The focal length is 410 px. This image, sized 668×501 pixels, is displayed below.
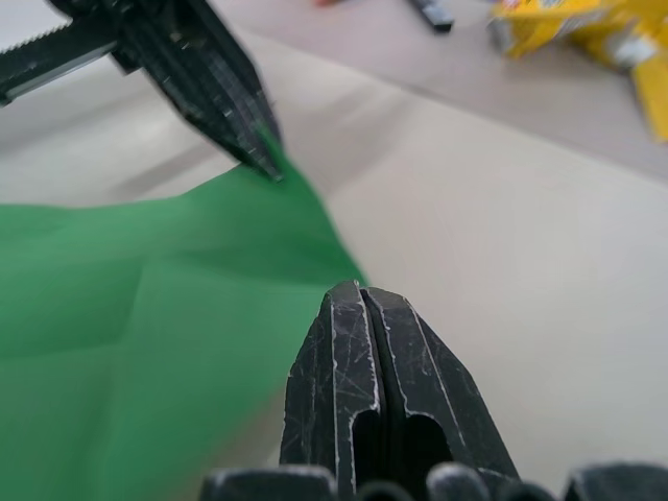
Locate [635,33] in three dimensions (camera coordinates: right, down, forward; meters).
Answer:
(0.175, -0.124, 0.235)

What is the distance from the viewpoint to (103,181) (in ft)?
0.621

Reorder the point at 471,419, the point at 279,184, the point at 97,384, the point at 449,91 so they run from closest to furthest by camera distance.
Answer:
the point at 471,419 < the point at 97,384 < the point at 279,184 < the point at 449,91

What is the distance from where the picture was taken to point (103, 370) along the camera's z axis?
12.7 cm

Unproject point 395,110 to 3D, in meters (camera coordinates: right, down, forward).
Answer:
(0.034, -0.076, 0.225)

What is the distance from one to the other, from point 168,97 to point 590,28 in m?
0.255

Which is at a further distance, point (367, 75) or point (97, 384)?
point (367, 75)

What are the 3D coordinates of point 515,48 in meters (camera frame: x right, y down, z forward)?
(0.117, -0.128, 0.260)

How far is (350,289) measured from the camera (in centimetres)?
8.9

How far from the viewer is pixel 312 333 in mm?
76

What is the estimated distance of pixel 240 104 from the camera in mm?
142

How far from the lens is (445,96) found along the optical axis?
9.27 inches

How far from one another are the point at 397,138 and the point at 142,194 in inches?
4.93

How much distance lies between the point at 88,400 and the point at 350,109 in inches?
7.10

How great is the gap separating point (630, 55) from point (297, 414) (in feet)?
0.955

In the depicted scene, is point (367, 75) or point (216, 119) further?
point (367, 75)

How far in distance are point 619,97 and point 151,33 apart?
0.835ft

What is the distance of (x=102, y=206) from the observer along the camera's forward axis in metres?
0.179

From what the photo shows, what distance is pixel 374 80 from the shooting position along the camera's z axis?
0.245m

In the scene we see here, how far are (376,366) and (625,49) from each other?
0.904ft

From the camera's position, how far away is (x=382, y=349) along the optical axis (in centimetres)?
6.8

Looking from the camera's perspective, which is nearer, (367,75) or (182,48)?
(182,48)

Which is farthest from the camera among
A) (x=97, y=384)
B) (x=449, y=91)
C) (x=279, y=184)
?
(x=449, y=91)
